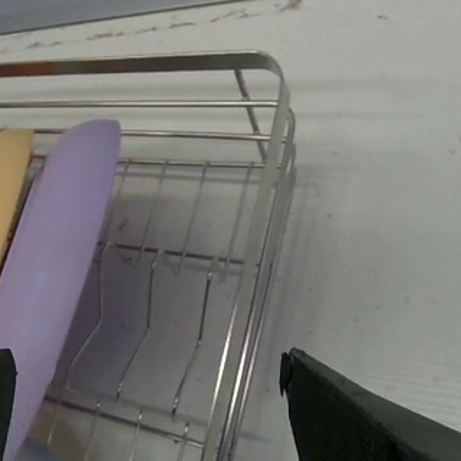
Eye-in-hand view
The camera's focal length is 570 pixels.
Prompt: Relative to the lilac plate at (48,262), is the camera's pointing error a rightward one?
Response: yes

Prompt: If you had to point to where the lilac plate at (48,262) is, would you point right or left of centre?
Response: left

